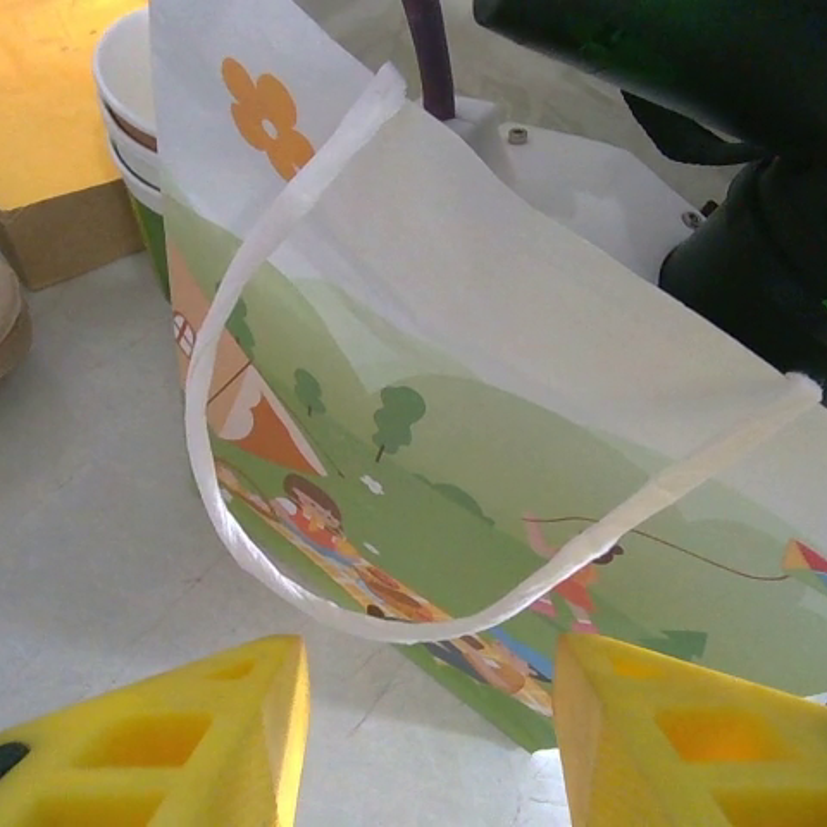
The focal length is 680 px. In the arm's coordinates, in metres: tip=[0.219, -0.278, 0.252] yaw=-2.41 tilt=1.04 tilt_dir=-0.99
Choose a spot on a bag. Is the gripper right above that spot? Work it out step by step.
Bag: at (443, 400)
Where the gripper would land: (293, 788)
Gap right in the picture ≈ 0.010 m
Gap up in the picture ≈ 0.062 m
Picture right, in the arm's axes = (cos(yaw), sin(yaw)) = (cos(-2.41), sin(-2.41)) = (-0.744, -0.668)
Picture up, in the arm's axes = (-sin(yaw), cos(yaw)) = (0.668, -0.744)
Move = gap right × picture right + gap up × picture up = 0.010 × (-0.744, -0.668) + 0.062 × (0.668, -0.744) = (0.034, -0.053) m
New position = tip + move = (0.219, -0.278) + (0.034, -0.053) = (0.253, -0.331) m
Length of the move = √(0.034² + (-0.053)²) = 0.063 m
Lined up (within 0.02 m)? 0.063 ≥ 0.02, so no
